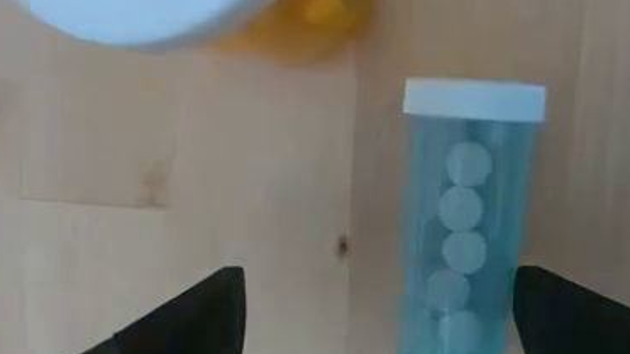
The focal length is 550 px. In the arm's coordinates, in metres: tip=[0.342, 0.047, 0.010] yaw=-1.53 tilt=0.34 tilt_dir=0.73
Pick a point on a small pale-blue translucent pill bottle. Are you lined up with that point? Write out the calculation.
Small pale-blue translucent pill bottle: pixel (466, 259)
Going straight down, the gripper lands at: (394, 273)
Error right in the picture ≈ 0.015 m
Error up in the picture ≈ 0.008 m
Picture right, in the arm's axes = (cos(yaw), sin(yaw)) = (cos(-1.53), sin(-1.53)) = (0.041, -0.999)
Picture up, in the arm's axes = (-sin(yaw), cos(yaw)) = (0.999, 0.041)
Move = error right × picture right + error up × picture up = 0.015 × (0.041, -0.999) + 0.008 × (0.999, 0.041) = (0.009, -0.015) m
Goal = tip + move = (0.342, 0.047) + (0.009, -0.015) = (0.351, 0.032) m
Distance to move = √(0.009² + (-0.015)²) = 0.017 m
Lined up (within 0.02 m)? 0.017 < 0.02, so yes
